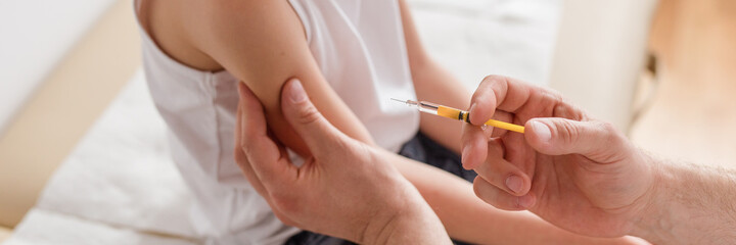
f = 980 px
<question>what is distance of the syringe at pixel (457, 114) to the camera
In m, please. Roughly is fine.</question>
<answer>0.69</answer>
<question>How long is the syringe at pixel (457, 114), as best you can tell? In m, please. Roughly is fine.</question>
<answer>0.10</answer>
